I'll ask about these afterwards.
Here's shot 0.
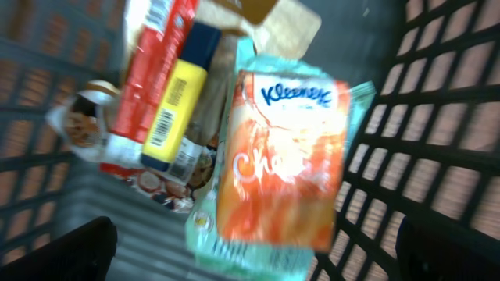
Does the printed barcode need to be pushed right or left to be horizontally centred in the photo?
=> Right.
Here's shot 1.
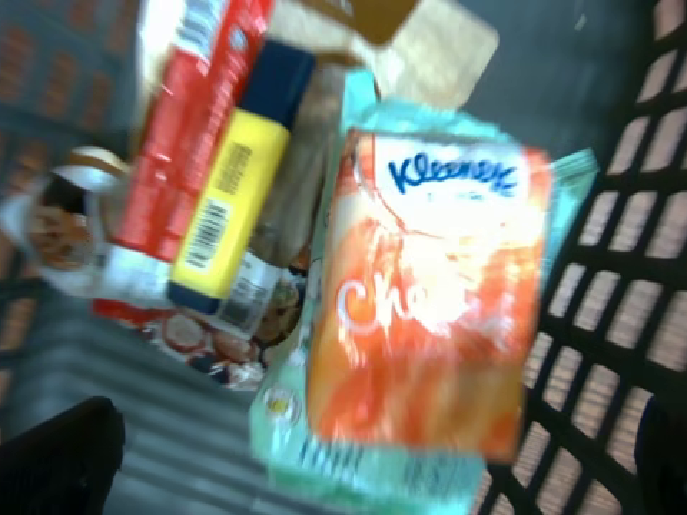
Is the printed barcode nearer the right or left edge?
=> Left.
